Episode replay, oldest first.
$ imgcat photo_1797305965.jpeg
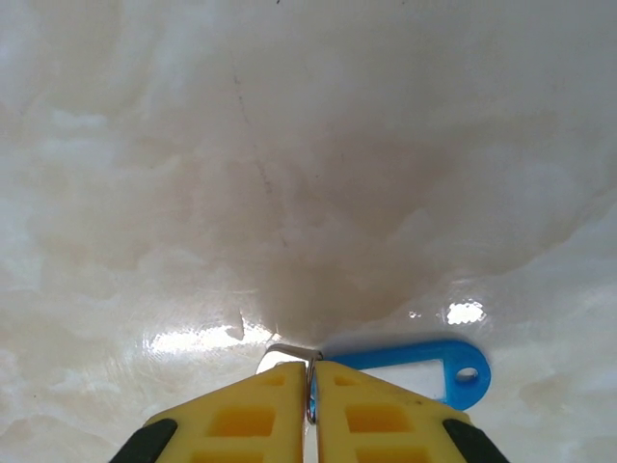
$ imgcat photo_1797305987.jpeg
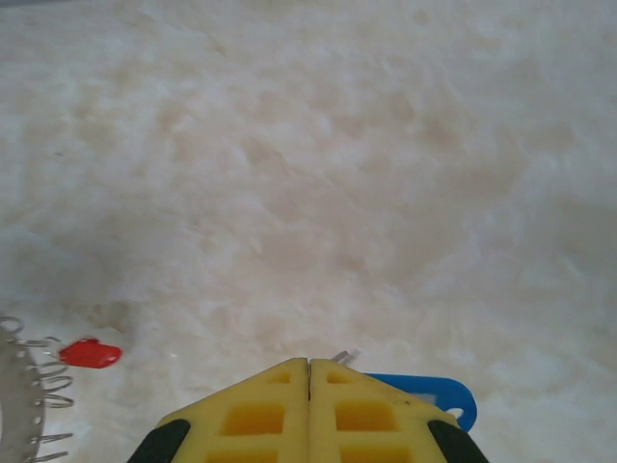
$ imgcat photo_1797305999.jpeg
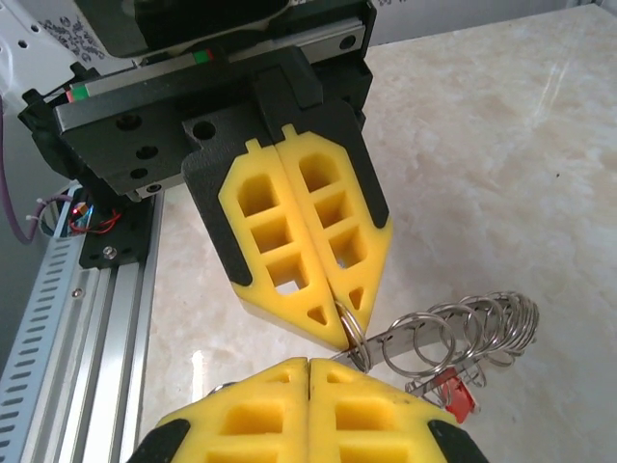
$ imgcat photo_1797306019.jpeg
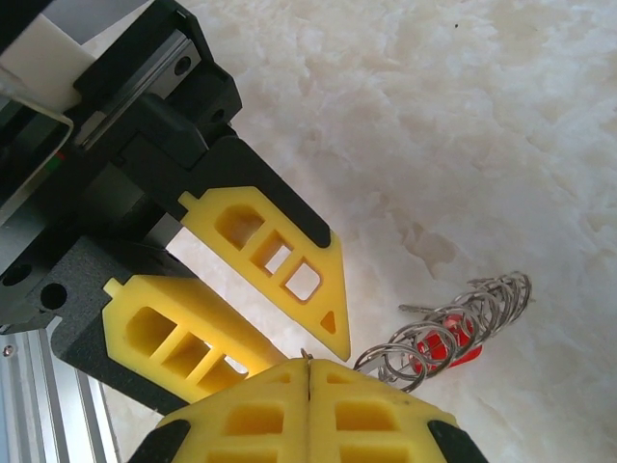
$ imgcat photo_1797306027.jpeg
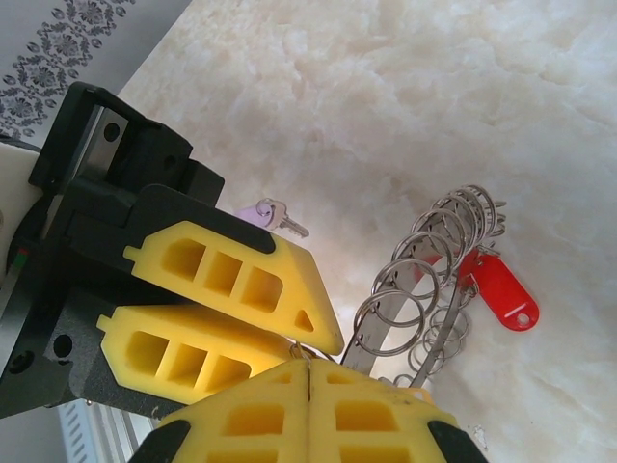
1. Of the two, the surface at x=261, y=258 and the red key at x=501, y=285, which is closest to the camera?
the surface at x=261, y=258
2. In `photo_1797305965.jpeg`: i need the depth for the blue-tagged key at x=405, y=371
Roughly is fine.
10 cm
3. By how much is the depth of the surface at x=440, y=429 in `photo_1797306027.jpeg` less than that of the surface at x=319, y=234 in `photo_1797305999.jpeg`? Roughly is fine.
5 cm
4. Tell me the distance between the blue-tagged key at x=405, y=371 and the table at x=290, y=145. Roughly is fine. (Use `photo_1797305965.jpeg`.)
7 cm
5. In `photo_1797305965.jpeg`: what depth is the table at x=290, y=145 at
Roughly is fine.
9 cm
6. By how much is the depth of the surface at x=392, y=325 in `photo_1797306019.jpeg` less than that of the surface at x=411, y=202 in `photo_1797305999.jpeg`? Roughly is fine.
14 cm
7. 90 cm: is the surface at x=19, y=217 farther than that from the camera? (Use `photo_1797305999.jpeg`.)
no
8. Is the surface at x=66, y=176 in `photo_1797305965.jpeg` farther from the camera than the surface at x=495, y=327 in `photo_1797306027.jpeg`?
no
